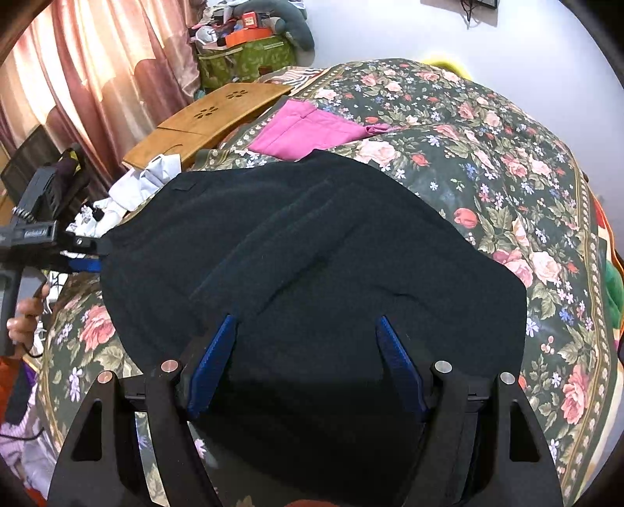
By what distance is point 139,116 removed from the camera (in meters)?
1.049

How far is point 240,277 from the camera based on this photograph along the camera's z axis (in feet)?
0.482

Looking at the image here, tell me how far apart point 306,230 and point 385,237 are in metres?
0.058

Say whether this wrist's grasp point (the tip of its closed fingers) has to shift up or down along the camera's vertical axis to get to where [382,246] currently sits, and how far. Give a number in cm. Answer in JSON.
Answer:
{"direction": "up", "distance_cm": 4.5}

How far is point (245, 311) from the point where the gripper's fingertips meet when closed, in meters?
0.035

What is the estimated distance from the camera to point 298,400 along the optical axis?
0.100m

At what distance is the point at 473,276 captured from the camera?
0.144 metres

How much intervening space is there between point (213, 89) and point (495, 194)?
182.2cm

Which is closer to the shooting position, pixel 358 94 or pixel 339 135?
pixel 339 135

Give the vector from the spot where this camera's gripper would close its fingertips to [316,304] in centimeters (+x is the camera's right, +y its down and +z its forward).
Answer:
(0.6, -1.0, 0.6)

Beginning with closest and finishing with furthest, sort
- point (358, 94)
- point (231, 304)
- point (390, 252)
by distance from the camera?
point (231, 304), point (390, 252), point (358, 94)

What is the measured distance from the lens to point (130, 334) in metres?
0.118

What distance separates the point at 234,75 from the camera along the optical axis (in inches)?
45.87

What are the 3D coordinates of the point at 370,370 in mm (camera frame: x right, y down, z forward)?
(31, 54, 104)

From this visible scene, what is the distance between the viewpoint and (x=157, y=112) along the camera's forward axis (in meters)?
1.131

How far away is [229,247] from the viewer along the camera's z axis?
0.166 metres

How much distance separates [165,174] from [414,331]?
542 mm

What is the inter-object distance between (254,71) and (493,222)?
4.867 ft

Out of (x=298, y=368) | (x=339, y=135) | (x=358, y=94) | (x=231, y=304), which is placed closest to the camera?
(x=298, y=368)

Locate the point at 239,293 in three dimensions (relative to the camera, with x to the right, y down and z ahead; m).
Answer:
(-0.039, 0.021, 0.140)

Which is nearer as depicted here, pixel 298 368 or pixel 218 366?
pixel 218 366

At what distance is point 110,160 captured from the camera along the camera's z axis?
1060 mm

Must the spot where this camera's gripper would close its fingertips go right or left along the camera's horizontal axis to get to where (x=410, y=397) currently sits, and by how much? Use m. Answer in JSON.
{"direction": "right", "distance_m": 0.034}

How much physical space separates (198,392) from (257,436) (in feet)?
0.159

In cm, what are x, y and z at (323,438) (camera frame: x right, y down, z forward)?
(0.9, 8.3, 8.8)

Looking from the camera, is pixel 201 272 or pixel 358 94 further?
pixel 358 94

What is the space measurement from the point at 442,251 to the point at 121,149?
66.11 inches
